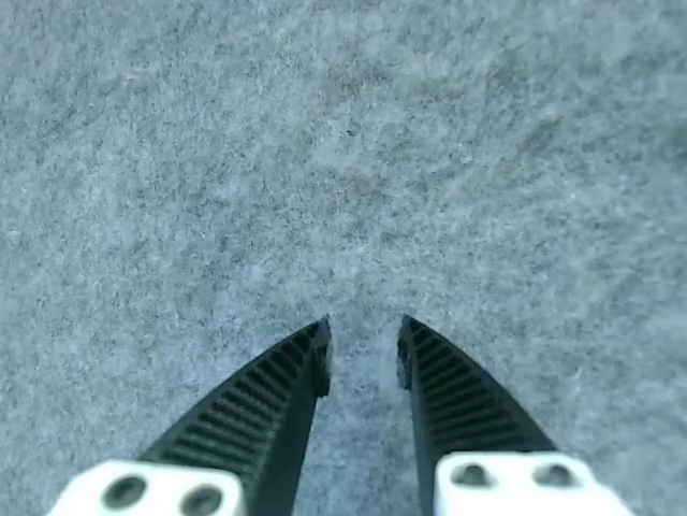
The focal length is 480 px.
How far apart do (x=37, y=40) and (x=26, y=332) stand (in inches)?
4.06

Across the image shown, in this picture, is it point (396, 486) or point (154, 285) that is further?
point (154, 285)

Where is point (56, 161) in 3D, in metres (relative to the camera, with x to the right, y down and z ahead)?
(-0.098, -0.033, 0.166)

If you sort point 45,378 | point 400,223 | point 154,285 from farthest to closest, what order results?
point 45,378 > point 154,285 > point 400,223

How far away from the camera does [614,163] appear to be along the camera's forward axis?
0.344 feet

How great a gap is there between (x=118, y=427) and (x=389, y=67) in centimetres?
14.1

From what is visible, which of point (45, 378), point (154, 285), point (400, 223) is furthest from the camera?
point (45, 378)

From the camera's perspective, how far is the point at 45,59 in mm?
166

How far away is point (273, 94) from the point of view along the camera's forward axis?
0.441 ft

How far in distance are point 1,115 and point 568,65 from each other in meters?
0.19

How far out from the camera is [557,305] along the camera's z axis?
0.363ft

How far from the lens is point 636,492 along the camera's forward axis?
106 mm

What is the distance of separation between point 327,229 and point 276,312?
2.8 cm

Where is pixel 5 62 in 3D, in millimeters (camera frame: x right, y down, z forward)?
(-122, -70, 174)

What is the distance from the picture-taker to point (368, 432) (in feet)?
0.42

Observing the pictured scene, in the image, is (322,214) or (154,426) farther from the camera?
(154,426)

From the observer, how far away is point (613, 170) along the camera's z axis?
105mm

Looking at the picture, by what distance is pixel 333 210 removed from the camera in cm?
13.0

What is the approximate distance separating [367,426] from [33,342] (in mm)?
127

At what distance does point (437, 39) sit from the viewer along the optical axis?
0.386ft

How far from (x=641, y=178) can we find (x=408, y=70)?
2.29 inches

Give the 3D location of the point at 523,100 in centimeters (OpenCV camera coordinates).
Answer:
(4.1, -3.6, 11.1)
